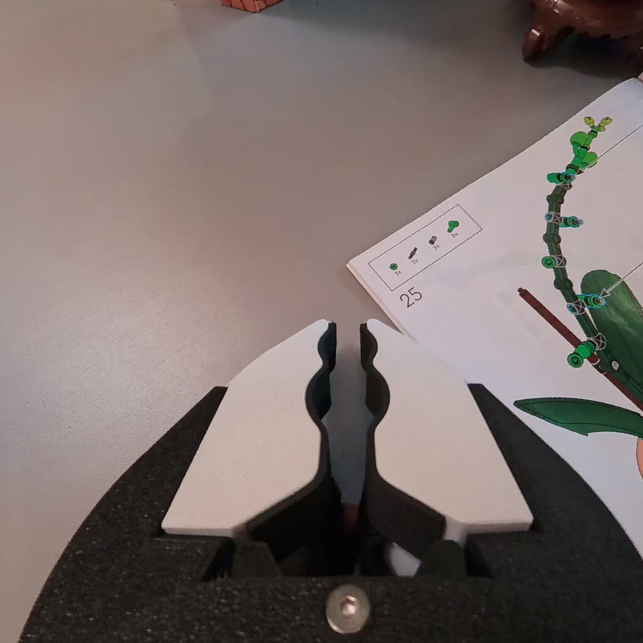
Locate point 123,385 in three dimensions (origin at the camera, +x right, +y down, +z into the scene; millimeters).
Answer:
(-78, 27, 155)

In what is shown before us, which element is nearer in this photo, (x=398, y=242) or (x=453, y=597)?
(x=453, y=597)

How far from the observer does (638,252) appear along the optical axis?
15.9 cm

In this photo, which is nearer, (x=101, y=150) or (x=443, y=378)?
(x=443, y=378)

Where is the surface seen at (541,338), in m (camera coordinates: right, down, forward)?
(0.092, 0.008, 0.148)

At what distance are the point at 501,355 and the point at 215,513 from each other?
0.125m

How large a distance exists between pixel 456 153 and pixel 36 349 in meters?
0.212

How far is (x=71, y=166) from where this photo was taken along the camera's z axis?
20.5 centimetres

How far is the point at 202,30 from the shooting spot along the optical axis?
243 mm

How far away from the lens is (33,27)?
9.94 inches

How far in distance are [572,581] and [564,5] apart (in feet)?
0.851

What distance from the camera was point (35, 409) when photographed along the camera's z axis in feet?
0.504

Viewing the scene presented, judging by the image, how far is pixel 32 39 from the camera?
0.248 meters

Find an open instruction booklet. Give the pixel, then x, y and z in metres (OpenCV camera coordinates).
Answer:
[505,290], at (0.081, -0.012, 0.158)

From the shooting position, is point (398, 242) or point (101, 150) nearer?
point (398, 242)

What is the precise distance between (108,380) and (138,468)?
0.310ft

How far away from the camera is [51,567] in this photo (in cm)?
12.9

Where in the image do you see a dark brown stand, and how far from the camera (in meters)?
[596,1], 0.191 meters

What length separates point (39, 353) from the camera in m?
0.164
